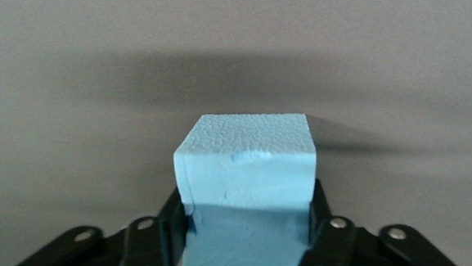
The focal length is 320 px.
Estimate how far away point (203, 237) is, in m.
0.133
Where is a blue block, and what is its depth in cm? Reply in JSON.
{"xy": [244, 167], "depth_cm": 12.6}
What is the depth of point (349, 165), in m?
0.185
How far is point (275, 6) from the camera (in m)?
0.168
